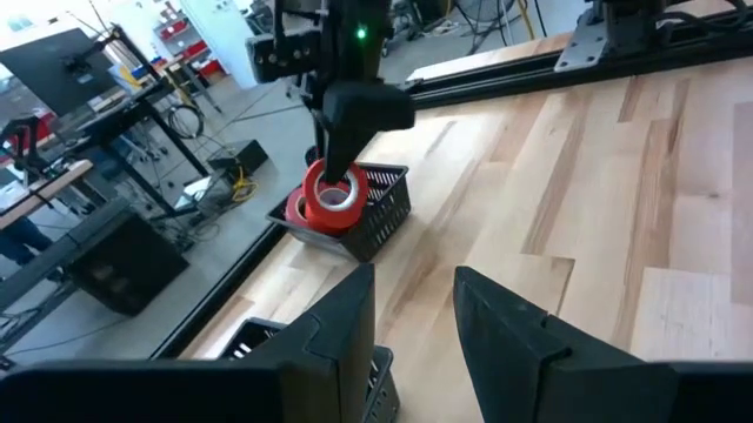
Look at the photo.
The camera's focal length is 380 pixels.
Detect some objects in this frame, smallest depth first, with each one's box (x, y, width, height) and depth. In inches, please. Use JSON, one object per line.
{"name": "black plastic basket", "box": [220, 318, 180, 105], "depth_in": 9.1}
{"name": "black plastic basket", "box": [267, 163, 144, 99], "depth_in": 15.7}
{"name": "black computer monitor", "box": [0, 28, 116, 88], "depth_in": 89.2}
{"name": "black box", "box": [66, 209, 122, 106], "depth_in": 95.0}
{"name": "black standing desk", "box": [68, 79, 141, 140], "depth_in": 108.8}
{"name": "black box", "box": [207, 140, 61, 37], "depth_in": 137.1}
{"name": "red storage bin", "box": [199, 59, 25, 19], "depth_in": 207.9}

